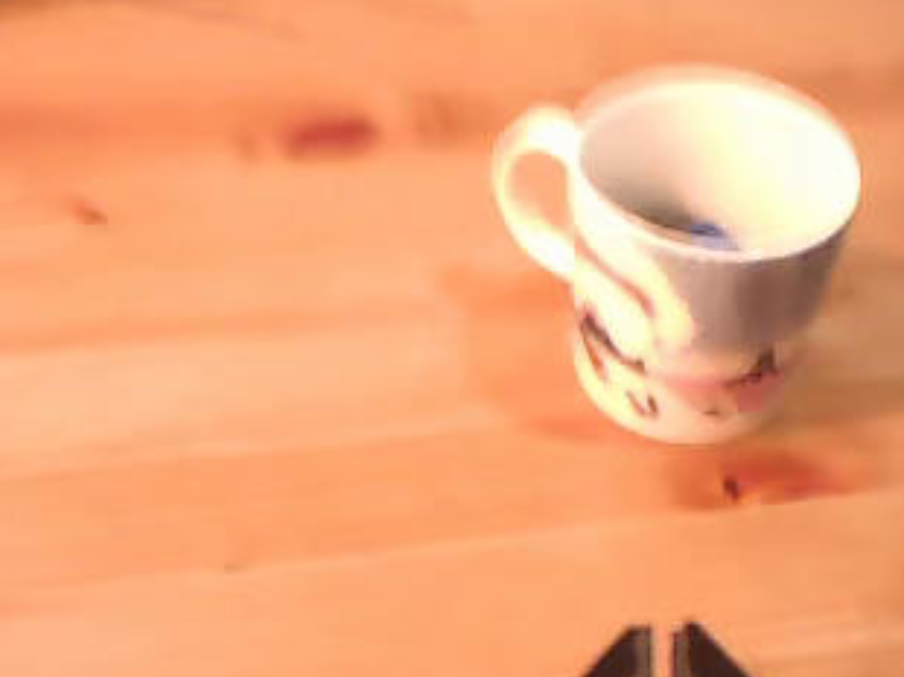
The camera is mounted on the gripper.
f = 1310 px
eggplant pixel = No eggplant visible.
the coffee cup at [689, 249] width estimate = 9 centimetres.
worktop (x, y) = [191, 512]
